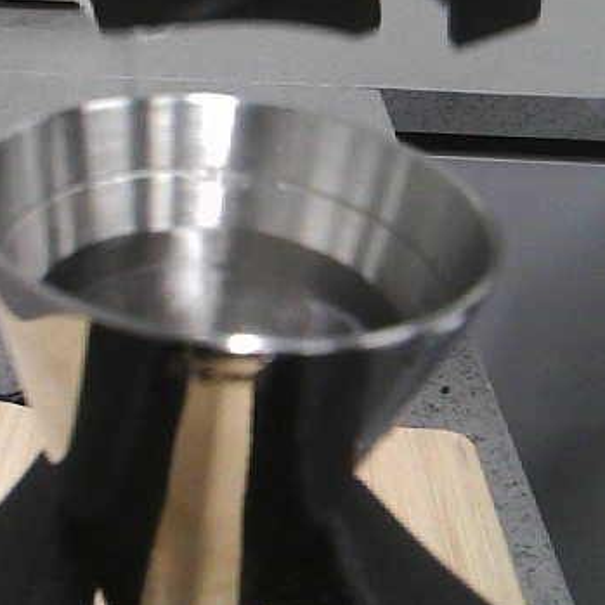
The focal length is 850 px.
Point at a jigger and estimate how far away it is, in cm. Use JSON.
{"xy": [233, 279], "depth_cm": 10.0}
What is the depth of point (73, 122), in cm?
8.9
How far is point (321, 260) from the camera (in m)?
0.101
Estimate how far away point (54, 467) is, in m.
0.085
